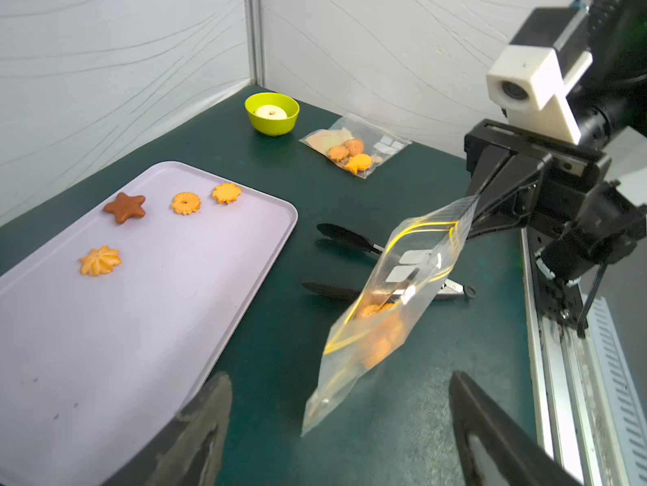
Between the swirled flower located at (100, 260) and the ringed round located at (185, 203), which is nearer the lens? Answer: the swirled flower
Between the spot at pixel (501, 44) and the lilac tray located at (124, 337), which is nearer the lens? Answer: the lilac tray located at (124, 337)
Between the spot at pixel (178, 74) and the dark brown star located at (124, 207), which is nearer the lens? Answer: the dark brown star located at (124, 207)
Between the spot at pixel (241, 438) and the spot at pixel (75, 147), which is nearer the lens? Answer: the spot at pixel (241, 438)
